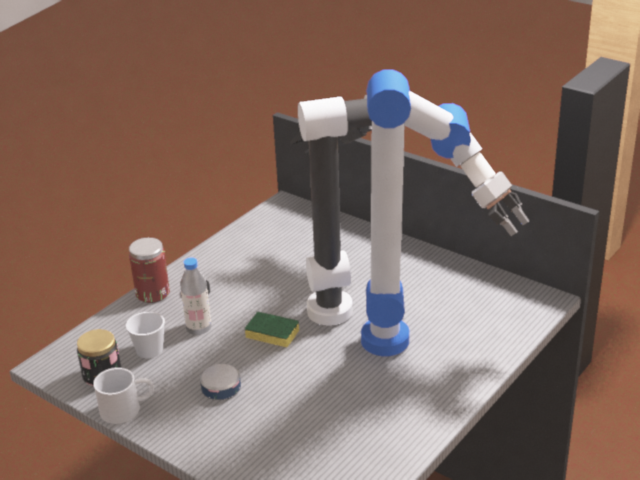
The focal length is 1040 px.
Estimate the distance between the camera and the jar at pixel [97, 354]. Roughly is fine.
About 219cm
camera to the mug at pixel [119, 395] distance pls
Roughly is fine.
About 210cm
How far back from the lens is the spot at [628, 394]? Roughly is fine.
About 332cm
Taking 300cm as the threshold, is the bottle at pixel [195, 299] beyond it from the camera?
No
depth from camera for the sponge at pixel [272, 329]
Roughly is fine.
About 234cm
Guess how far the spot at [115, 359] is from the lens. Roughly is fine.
About 223cm
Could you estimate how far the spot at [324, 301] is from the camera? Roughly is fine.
About 238cm
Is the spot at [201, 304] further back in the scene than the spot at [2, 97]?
No
